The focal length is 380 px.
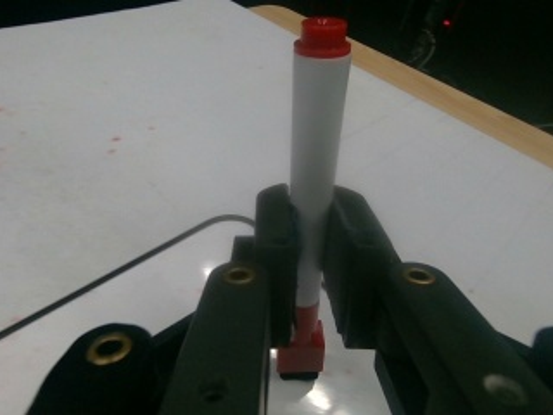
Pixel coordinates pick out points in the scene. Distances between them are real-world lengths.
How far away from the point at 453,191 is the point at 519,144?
14.1 cm

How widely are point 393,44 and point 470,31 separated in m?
0.365

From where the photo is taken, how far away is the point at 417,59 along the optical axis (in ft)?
5.353

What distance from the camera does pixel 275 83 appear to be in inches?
12.07

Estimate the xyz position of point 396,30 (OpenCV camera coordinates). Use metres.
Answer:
(0.457, -0.675, 1.424)

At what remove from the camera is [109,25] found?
345 mm

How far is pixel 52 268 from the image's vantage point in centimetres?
16.3

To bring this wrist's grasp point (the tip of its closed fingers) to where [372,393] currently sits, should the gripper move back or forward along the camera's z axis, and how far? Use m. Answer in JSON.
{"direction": "forward", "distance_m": 0.028}

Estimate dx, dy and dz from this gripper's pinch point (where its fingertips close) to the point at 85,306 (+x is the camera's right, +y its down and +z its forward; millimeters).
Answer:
(-85, 33, 37)

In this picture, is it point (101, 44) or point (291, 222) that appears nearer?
point (291, 222)

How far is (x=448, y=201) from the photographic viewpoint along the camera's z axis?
0.231 m

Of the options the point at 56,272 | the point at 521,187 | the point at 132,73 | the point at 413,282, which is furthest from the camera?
the point at 132,73

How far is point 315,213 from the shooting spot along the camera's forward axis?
0.302ft

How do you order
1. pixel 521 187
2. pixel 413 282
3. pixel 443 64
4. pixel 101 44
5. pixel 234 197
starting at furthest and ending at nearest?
pixel 443 64
pixel 101 44
pixel 521 187
pixel 234 197
pixel 413 282

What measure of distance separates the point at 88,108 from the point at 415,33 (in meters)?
1.641

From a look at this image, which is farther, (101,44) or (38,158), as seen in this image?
(101,44)

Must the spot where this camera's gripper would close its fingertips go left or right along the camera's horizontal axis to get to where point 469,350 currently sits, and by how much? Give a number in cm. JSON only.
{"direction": "right", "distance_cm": 1.9}

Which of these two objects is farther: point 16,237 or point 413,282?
point 16,237

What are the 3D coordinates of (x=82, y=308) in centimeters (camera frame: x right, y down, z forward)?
(-7.7, 4.0, 14.9)

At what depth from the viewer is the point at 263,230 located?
0.082 meters

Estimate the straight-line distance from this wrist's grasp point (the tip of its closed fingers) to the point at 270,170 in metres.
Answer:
0.120

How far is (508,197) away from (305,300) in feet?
0.658

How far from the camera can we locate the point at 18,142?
0.217 m

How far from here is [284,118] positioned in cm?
27.3

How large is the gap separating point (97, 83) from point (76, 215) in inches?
5.21

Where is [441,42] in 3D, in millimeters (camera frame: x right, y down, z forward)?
(708, -709, 1604)

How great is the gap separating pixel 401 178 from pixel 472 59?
163.9cm
